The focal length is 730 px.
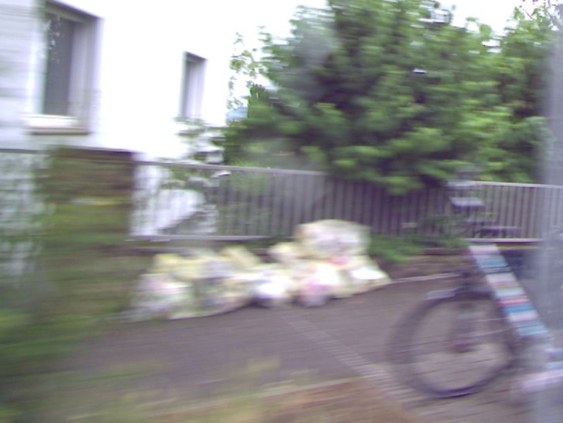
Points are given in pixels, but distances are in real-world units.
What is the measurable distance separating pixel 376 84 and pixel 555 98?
13.3ft

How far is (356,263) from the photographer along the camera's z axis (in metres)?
6.56

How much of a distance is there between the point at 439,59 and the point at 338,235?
2203mm

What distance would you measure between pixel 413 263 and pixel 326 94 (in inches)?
71.4

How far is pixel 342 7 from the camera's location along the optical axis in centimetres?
721

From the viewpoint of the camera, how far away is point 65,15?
9.39 meters

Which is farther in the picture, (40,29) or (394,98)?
(40,29)

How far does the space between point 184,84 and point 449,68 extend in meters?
7.76

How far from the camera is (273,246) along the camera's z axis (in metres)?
6.32

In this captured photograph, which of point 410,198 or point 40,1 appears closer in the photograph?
point 410,198

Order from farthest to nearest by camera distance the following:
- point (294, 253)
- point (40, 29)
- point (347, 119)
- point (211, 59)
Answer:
1. point (211, 59)
2. point (40, 29)
3. point (347, 119)
4. point (294, 253)

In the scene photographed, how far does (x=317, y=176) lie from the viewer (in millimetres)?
6712

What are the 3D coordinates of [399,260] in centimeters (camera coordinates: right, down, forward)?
(111, 45, 677)

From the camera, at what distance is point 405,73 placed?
22.9 ft

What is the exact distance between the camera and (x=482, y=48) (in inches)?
310

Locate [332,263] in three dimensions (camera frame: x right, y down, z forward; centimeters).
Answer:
(46, 44, 635)

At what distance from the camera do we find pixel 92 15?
9.44 metres

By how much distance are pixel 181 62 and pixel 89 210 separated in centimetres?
1224

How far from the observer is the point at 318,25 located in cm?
734

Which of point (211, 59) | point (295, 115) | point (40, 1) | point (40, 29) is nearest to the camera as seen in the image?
point (295, 115)

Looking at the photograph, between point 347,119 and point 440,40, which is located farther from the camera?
point 440,40

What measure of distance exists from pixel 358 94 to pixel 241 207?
1.50 m

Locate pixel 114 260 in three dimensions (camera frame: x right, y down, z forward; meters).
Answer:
(-1.23, 0.34, 5.85)
